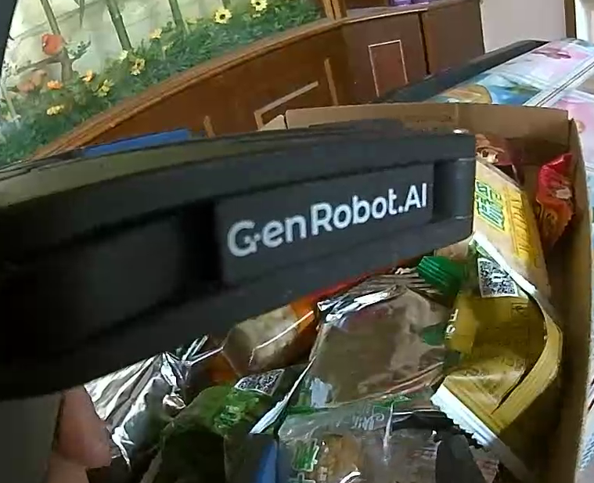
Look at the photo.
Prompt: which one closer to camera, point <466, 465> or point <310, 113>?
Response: point <466, 465>

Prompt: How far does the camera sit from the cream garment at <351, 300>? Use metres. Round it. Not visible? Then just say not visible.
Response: not visible

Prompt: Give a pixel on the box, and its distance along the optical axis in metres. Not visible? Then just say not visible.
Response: <578, 329>, 0.13 m

